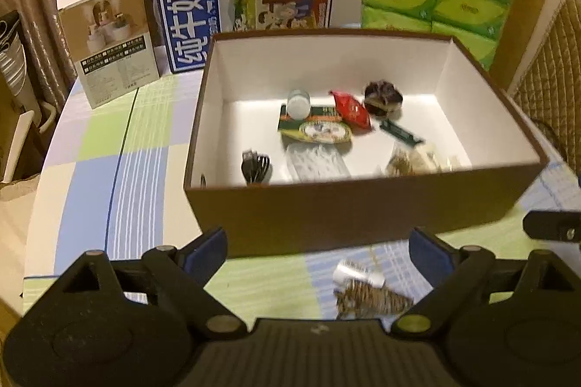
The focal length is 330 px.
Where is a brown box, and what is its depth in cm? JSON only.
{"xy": [455, 108], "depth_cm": 44.8}
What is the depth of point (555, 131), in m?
0.782
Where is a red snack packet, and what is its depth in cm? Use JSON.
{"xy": [351, 110], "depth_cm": 42.1}
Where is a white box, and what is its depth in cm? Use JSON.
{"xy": [102, 14], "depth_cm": 35.2}
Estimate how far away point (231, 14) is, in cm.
46.1
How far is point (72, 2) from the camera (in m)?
0.313
